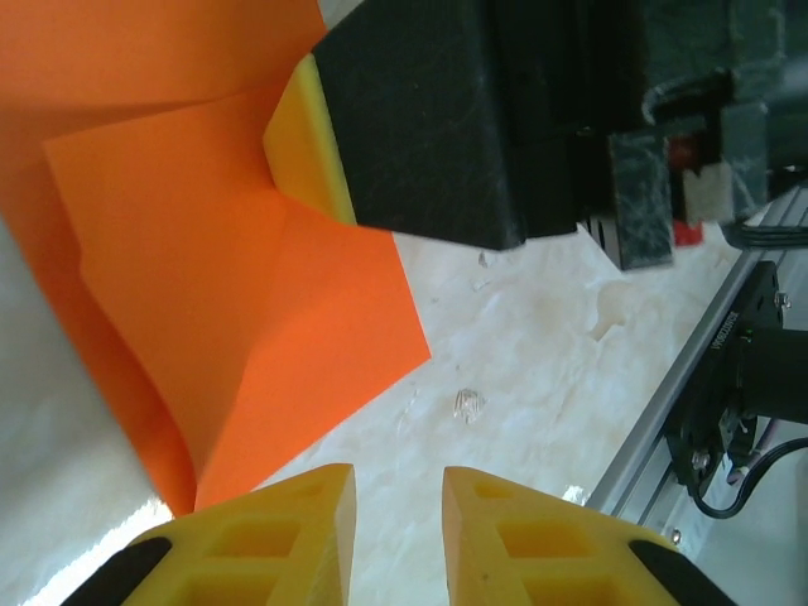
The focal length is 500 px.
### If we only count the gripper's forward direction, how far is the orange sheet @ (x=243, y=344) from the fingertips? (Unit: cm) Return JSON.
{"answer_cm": 4.9}

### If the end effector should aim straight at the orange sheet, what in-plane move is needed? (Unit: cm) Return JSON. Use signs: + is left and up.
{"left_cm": 4.3, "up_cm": 0.3}

